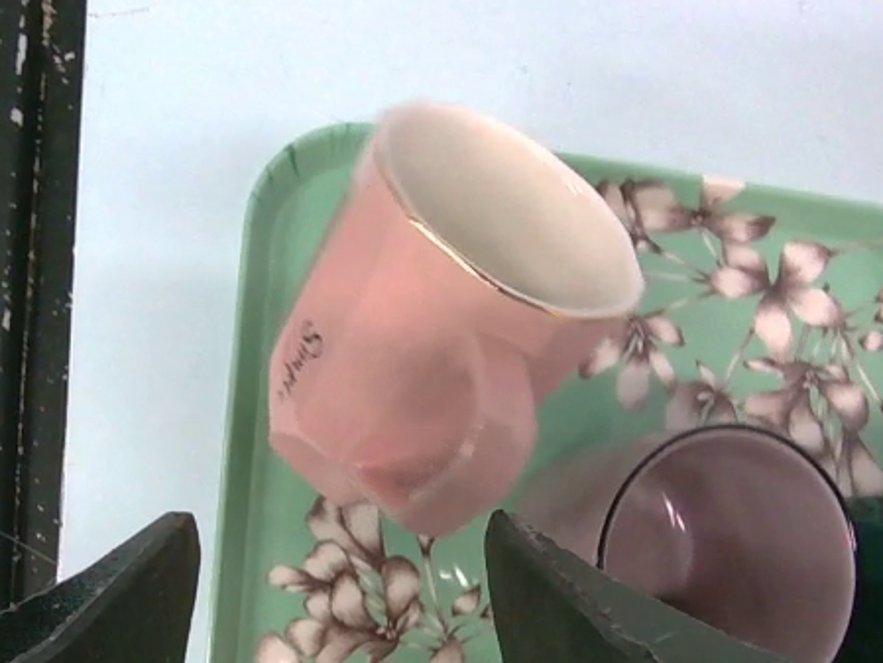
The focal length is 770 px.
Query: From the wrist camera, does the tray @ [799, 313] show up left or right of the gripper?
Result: right
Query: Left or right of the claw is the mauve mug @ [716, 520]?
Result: right
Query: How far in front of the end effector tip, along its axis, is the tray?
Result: 0.171 meters
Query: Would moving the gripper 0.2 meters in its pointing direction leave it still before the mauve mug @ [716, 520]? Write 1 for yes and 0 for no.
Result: 0
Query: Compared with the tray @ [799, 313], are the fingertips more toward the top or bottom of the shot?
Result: bottom
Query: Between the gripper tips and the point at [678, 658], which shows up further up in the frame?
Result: the gripper tips
